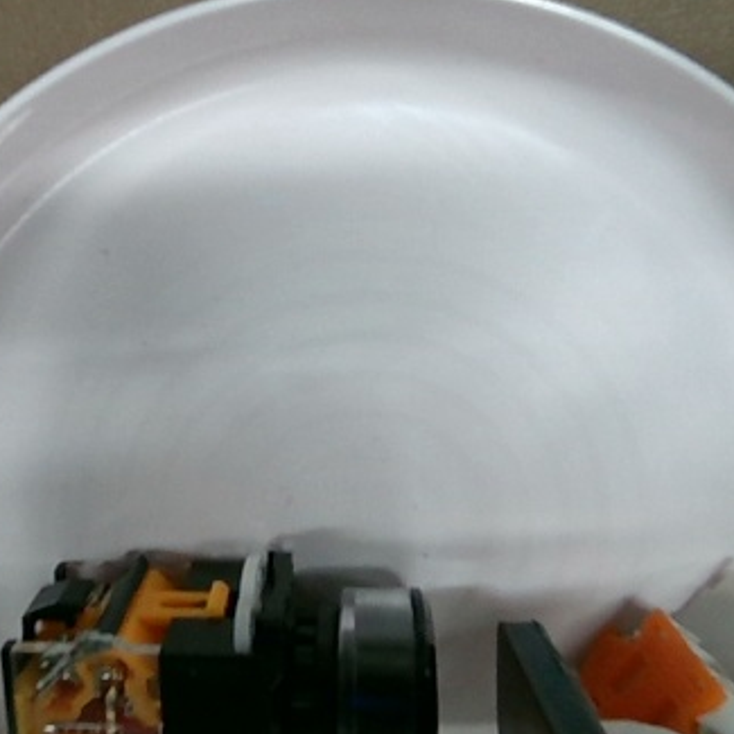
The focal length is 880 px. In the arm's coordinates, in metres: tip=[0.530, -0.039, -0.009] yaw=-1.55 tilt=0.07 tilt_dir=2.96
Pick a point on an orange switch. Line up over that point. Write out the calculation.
Orange switch: pixel (224, 689)
Spot straight below the gripper: (238, 640)
Error right in the image ~ 0.000 m
Error up in the image ~ 0.009 m (measured in the arm's xy plane; from this camera angle, the point appears below the landing spot)
Image right, in the arm's axes = (cos(yaw), sin(yaw)) = (cos(-1.55), sin(-1.55)) = (0.021, -1.000)
Image up, in the arm's axes = (-sin(yaw), cos(yaw)) = (1.000, 0.021)
Move = error right * image right + error up * image up = 0.000 * (0.021, -1.000) + 0.009 * (1.000, 0.021) = (0.009, 0.000) m
New position = tip + move = (0.530, -0.039) + (0.009, 0.000) = (0.539, -0.039) m
Distance to move = sqrt(0.009**2 + 0.000**2) = 0.009 m
Lined up to begin with (within 0.02 m)? 0.009 < 0.02, so yes
